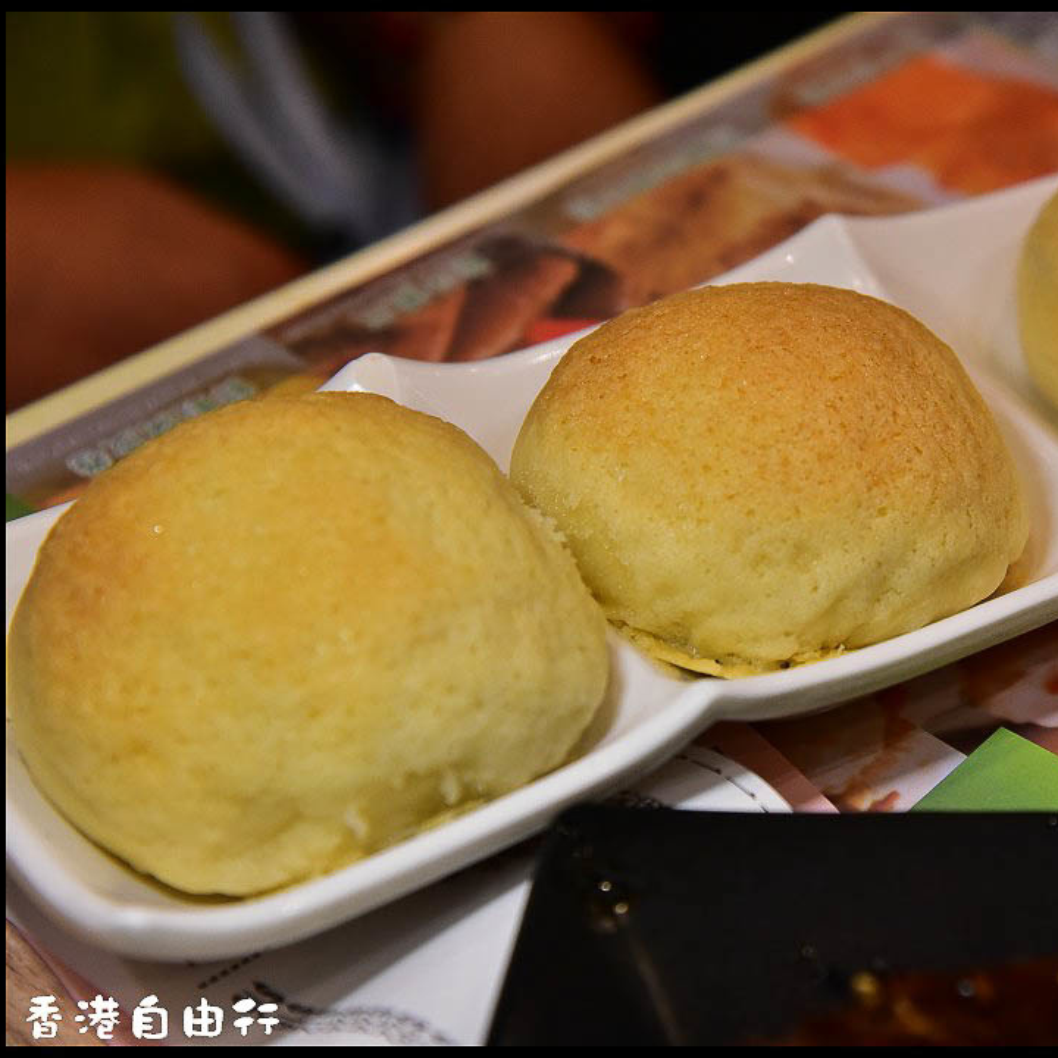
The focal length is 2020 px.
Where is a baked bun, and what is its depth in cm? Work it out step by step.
Location: (296, 641)
Endpoints: (11, 709), (575, 578)
Span in pixels = sqrt((575 - 11)^2 + (709 - 578)^2) = 579 px
Physical span: about 7.0 cm
Depth = focal length * physical span / span in pixels = 2020 * 7.0 / 579 = 24.4 cm
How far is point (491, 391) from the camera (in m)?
0.308
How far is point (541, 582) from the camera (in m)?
0.256
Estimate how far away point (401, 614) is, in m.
0.243
